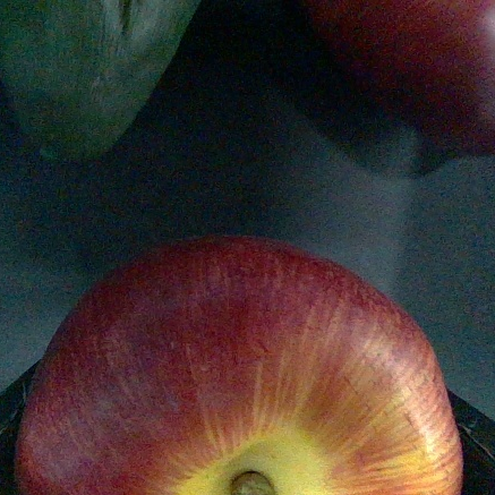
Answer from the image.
**Question:** How should I move, left or right, to get my gripper in line with the dark green mango @ column 79, row 68?
a. left
b. right
**Answer:** a. left

**Question:** From the jaws, how far left or right is the red apple @ column 221, row 363?
**Answer:** left 0.3 cm

**Question:** How far is it, along the gripper's heading, from the fingertips to the red-orange mango @ column 436, row 68?
a. 4.4 cm
b. 7.1 cm
c. 2.7 cm
d. 11.4 cm
**Answer:** a. 4.4 cm

**Question:** how far forward must the claw go to be level with the dark green mango @ column 79, row 68
a. 2.3 cm
b. 0.7 cm
c. 4.2 cm
d. 1.3 cm
**Answer:** c. 4.2 cm

**Question:** Relative to the gripper, how far over to the left or right is the red-orange mango @ column 436, row 68?
a. left 5.2 cm
b. right 5.2 cm
**Answer:** b. right 5.2 cm

